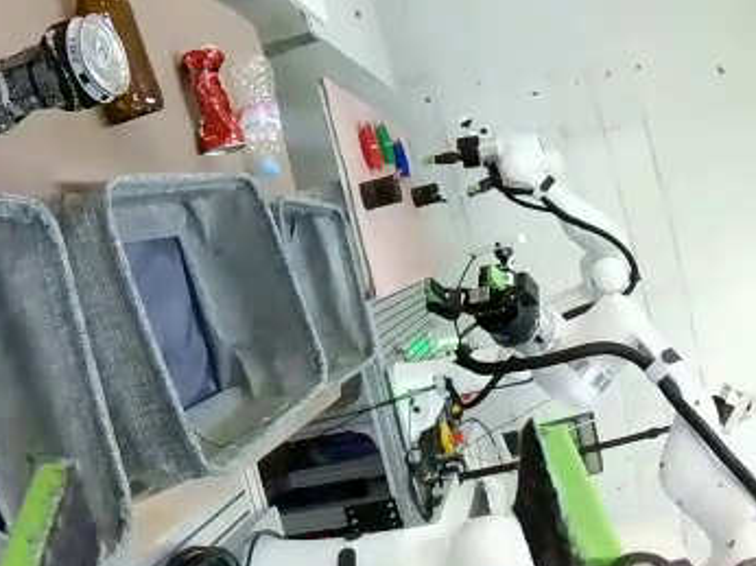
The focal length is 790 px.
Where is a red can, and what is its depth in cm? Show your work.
Location: (206, 97)
Edges: (199, 48), (224, 152)
Span in pixels = sqrt((224 - 199)^2 + (152 - 48)^2) = 107 px
Real span: about 12.5 cm
Depth = focal length * real span / span in pixels = 790 * 12.5 / 107 = 92.3 cm
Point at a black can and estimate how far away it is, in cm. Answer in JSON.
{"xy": [20, 88], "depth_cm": 47.6}
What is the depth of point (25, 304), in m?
0.467
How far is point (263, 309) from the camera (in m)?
0.785
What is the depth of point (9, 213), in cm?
44.8
